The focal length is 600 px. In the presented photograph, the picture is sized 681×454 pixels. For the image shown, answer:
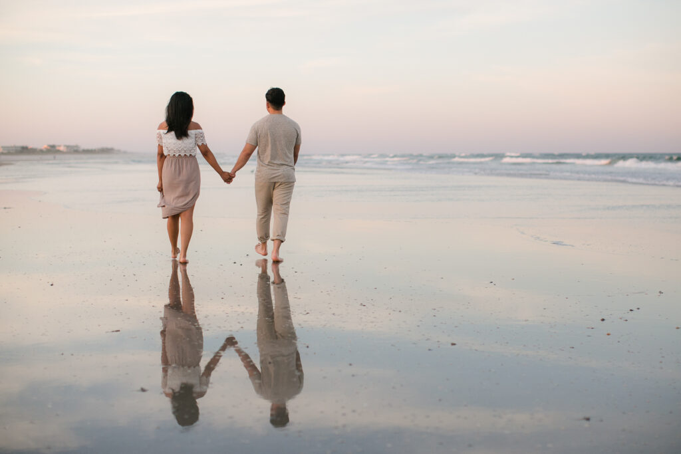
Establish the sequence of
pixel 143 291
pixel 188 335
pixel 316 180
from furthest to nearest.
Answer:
1. pixel 316 180
2. pixel 143 291
3. pixel 188 335

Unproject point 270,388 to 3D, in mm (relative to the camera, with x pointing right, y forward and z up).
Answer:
(-371, 3168, -855)

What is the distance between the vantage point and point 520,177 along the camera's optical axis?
26281mm

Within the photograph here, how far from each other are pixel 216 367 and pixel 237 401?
0.52 m

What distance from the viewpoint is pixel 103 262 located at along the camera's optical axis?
261 inches

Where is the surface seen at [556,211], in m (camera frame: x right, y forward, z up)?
(4.27, 11.84, 0.30)

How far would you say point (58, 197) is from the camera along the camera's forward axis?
1491 cm

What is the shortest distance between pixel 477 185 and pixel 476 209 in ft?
26.5

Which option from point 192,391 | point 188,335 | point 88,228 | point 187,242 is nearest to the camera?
point 192,391

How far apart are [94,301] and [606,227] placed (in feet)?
25.4

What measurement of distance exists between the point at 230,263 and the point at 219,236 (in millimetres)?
2119

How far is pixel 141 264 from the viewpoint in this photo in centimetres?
664

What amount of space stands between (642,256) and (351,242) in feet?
11.7

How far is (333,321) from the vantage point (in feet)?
14.6

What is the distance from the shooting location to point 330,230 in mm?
9250

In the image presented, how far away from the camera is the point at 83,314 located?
15.1 feet

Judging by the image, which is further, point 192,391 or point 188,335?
point 188,335

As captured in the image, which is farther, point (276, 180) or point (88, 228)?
point (88, 228)

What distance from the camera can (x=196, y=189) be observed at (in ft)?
23.9

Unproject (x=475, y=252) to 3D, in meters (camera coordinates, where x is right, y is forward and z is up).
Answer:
(1.65, 7.34, -0.31)

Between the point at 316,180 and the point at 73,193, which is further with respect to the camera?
the point at 316,180

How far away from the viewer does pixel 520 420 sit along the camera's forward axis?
2.80 meters

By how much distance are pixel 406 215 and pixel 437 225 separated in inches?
53.8
